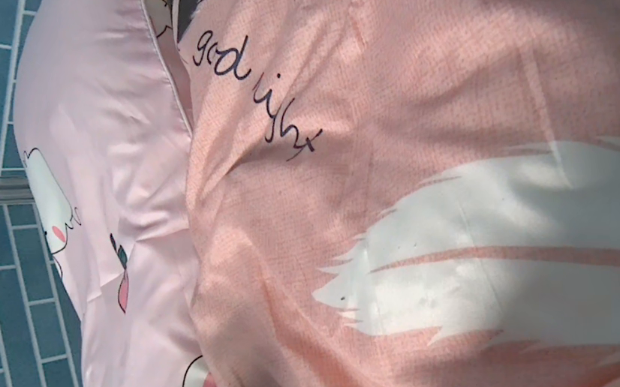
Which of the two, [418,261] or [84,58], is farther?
[84,58]

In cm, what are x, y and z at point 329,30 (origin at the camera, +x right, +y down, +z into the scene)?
(1.1, -7.2, 25.4)

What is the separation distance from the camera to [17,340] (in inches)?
33.98

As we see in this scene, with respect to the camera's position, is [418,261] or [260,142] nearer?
[418,261]

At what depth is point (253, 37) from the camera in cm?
31.6

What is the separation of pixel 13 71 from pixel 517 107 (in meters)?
0.732

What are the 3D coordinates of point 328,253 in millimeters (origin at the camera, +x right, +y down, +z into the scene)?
(10, 26, 227)

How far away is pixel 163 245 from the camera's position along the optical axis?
0.481m

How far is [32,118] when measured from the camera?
618 millimetres

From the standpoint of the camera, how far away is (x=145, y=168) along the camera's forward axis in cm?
50.1

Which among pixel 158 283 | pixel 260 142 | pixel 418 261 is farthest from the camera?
pixel 158 283

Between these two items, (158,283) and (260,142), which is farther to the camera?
(158,283)

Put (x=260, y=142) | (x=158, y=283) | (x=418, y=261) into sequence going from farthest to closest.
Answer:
(x=158, y=283) → (x=260, y=142) → (x=418, y=261)

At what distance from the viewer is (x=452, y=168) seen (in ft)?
0.548

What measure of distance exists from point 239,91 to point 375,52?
4.96 inches

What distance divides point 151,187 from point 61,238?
219 mm

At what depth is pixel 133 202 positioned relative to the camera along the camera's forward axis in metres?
0.508

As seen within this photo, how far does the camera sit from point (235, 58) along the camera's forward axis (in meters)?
0.327

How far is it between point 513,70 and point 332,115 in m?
0.101

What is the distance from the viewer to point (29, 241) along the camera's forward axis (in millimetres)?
930

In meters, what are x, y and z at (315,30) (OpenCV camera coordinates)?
(0.005, -0.075, 0.264)

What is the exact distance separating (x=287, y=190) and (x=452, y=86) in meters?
0.110

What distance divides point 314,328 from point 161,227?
28.5 cm
